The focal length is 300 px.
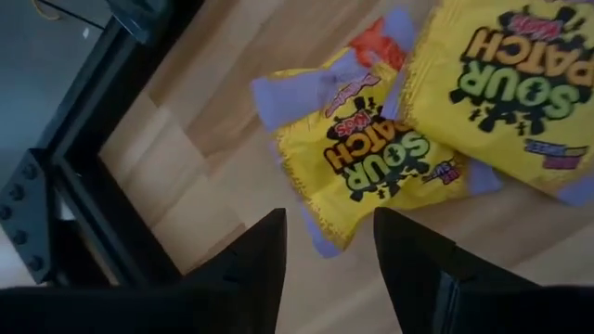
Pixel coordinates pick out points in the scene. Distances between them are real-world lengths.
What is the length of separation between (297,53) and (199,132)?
0.064m

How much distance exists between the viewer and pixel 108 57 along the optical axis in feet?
0.474

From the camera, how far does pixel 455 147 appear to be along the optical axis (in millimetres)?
106

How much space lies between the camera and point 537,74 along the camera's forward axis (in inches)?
3.81

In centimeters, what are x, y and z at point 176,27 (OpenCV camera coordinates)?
(-6.0, -7.1, 14.8)

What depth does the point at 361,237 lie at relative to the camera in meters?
0.130

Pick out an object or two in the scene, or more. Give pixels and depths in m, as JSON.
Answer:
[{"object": "black frame rail", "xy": [83, 186], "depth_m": 0.163}]

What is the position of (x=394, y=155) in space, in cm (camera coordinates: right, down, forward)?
(3.5, -0.5, 11.0)

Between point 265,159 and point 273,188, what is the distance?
1.4 cm

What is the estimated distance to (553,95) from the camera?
0.095 meters

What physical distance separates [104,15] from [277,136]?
107mm

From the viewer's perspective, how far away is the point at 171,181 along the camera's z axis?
0.535 ft

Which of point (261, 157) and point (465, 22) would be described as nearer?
point (465, 22)

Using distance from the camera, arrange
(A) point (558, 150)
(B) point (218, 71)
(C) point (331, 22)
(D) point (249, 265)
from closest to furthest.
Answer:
(D) point (249, 265) < (A) point (558, 150) < (C) point (331, 22) < (B) point (218, 71)

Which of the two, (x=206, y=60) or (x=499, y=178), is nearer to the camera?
(x=499, y=178)

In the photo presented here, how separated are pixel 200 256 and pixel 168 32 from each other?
115 mm

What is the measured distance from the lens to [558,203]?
0.105 m

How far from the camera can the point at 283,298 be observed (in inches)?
5.74
